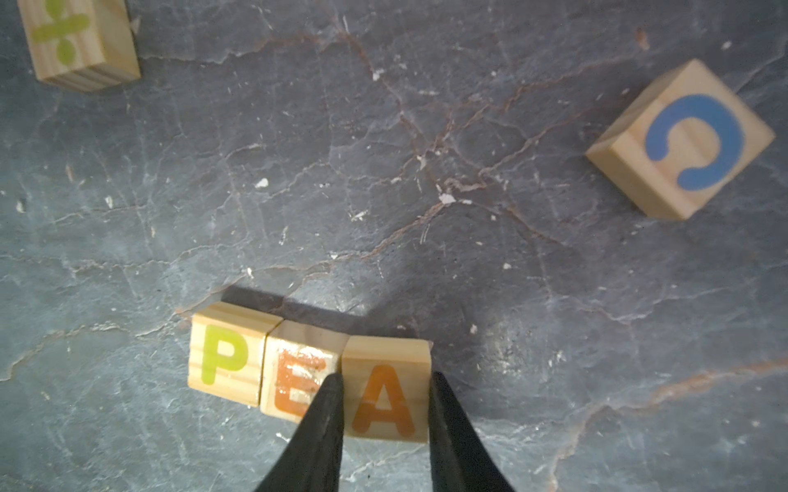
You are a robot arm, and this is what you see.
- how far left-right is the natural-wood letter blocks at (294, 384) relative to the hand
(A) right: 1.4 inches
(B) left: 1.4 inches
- B
